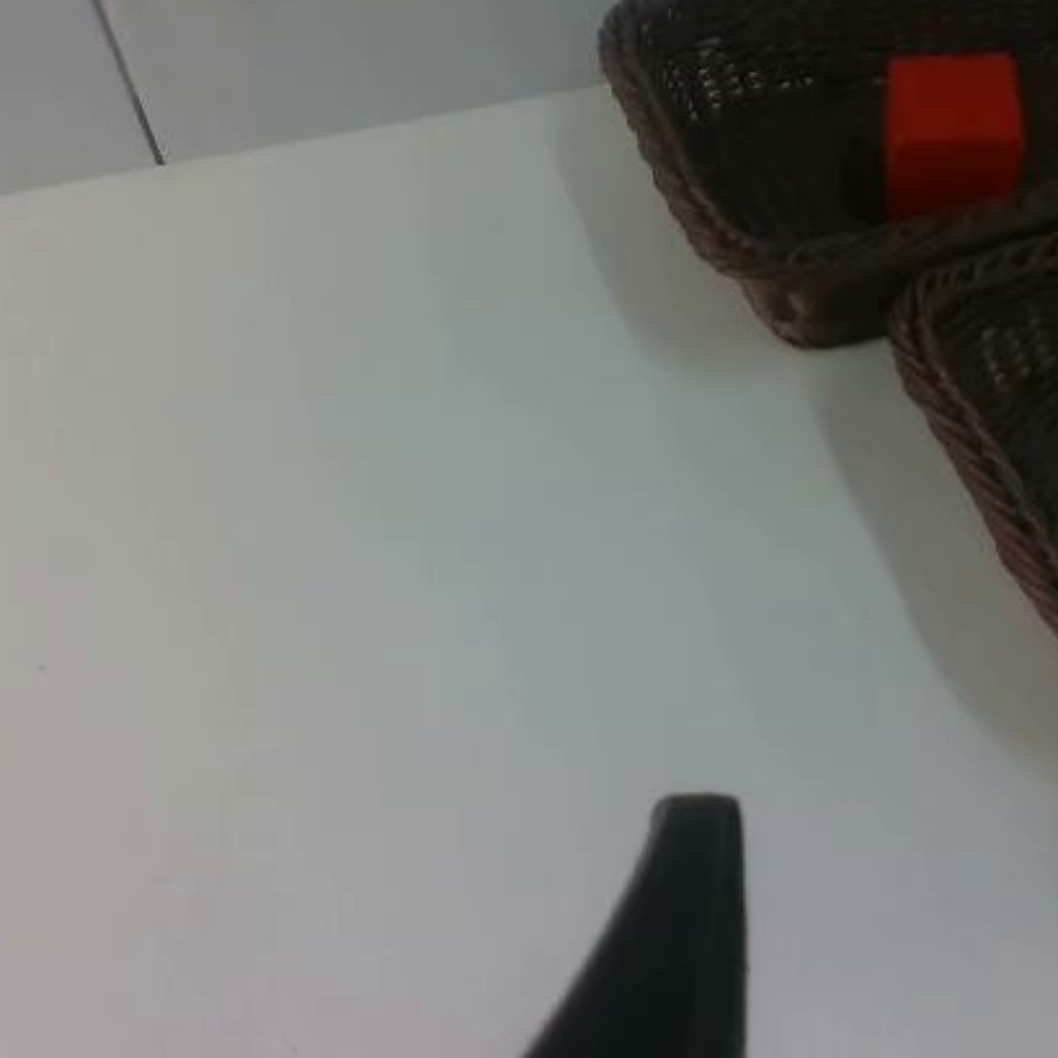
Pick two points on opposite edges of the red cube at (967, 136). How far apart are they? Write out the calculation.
Actual size ≈ 5.1 cm
Endpoints: (886, 136), (1023, 136)
Size in pixels = 1023 - 886 = 137 px
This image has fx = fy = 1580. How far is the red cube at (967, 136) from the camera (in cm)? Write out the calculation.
Depth = focal length · actual size / size in pixels = 1580 · 5.1 / 137 = 58.8 cm
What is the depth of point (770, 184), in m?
0.671
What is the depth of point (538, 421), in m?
0.610
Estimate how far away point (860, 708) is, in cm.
51.5
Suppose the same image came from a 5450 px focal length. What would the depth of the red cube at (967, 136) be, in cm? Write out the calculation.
Depth = focal length · actual size / size in pixels = 5450 · 5.1 / 137 = 202.9 cm
